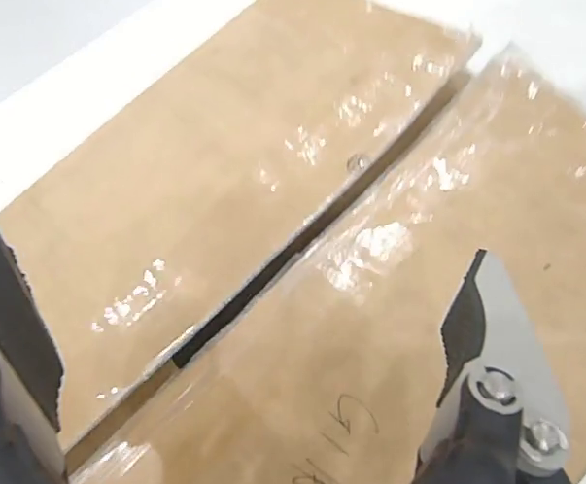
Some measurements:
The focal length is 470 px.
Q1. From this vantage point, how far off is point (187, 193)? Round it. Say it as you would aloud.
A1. twenty centimetres

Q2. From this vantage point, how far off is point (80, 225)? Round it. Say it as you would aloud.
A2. twenty centimetres

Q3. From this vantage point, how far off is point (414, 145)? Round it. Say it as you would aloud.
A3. twenty centimetres

